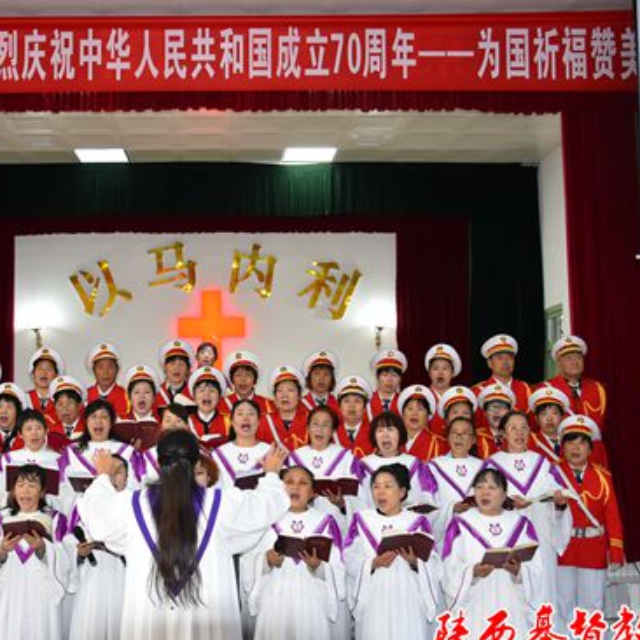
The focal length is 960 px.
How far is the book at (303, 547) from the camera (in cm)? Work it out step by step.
Edges: (273, 544), (331, 549)
Actual span ≈ 28.0 cm
Apparent span = √((331 − 273)² + (549 − 544)²) = 58 px
Depth = focal length × actual span / apparent span = 960 × 28.0 / 58 = 463.4 cm
